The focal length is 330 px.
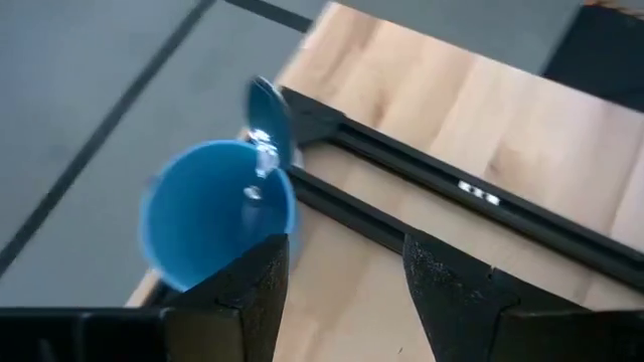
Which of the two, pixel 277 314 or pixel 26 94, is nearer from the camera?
pixel 277 314

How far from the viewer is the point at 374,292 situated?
241 millimetres

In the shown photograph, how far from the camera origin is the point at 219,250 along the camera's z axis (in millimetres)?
202

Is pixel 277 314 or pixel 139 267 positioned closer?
pixel 277 314

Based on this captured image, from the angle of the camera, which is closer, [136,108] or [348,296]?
[348,296]

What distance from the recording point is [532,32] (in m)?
1.240

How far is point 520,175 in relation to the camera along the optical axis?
24.6 centimetres

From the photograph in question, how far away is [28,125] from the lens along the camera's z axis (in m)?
1.380

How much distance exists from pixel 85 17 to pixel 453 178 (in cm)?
192.5

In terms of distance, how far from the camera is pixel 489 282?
0.069m

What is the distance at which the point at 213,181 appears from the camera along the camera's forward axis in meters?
0.189

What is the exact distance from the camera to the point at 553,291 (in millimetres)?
220

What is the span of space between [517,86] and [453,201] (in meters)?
0.118

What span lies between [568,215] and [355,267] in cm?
15.6

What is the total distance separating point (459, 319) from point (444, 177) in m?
0.182

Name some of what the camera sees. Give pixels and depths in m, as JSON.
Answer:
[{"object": "blue cup", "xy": [211, 217], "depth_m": 0.198}, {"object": "pale spoon", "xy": [268, 119], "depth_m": 0.145}]

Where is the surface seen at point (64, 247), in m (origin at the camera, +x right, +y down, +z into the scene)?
(-0.943, 0.239, 1.198)

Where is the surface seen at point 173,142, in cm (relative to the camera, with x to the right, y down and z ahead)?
(-57.0, -16.0, 127.1)
